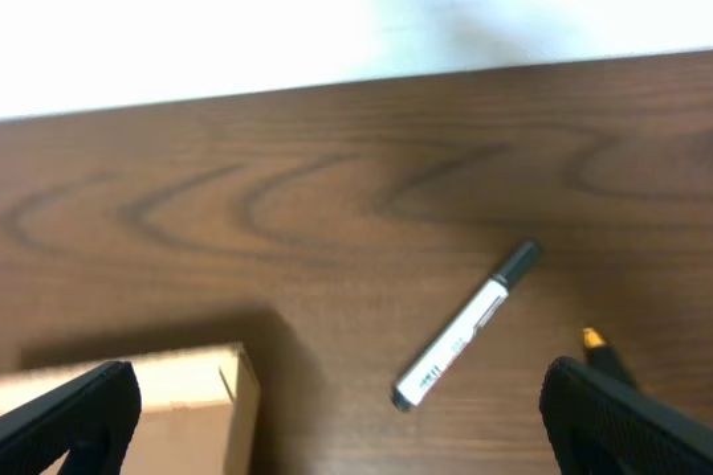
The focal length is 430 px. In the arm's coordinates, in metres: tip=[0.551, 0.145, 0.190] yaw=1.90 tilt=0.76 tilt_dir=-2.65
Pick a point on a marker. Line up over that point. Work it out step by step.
Marker: pixel (426, 371)
Spot straight below the gripper: (383, 380)
Offset right in the image ≈ 0.028 m
Offset up in the image ≈ 0.006 m
Image right, in the arm's axes = (cos(yaw), sin(yaw)) = (cos(1.90), sin(1.90)) = (-0.323, 0.946)
Image up, in the arm's axes = (-sin(yaw), cos(yaw)) = (-0.946, -0.323)
Move = offset right · image right + offset up · image up = 0.028 · (-0.323, 0.946) + 0.006 · (-0.946, -0.323) = (-0.015, 0.025) m
Goal = tip + move = (0.551, 0.145) + (-0.015, 0.025) = (0.536, 0.170) m
Length of the move = √((-0.015)² + 0.025²) = 0.029 m
Lined up to begin with (within 0.02 m)? 0.029 ≥ 0.02, so no
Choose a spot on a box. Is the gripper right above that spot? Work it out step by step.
Box: pixel (194, 435)
Spot straight below the gripper: (383, 380)
Offset right in the image ≈ -0.113 m
Offset up in the image ≈ -0.032 m
Image right, in the arm's axes = (cos(yaw), sin(yaw)) = (cos(1.90), sin(1.90)) = (-0.323, 0.946)
Image up, in the arm's axes = (-sin(yaw), cos(yaw)) = (-0.946, -0.323)
Move = offset right · image right + offset up · image up = -0.113 · (-0.323, 0.946) + (-0.032) · (-0.946, -0.323) = (0.067, -0.097) m
Goal = tip + move = (0.551, 0.145) + (0.067, -0.097) = (0.618, 0.048) m
Length of the move = √(0.067² + (-0.097)²) = 0.118 m
Lined up (within 0.02 m)? 0.118 ≥ 0.02, so no
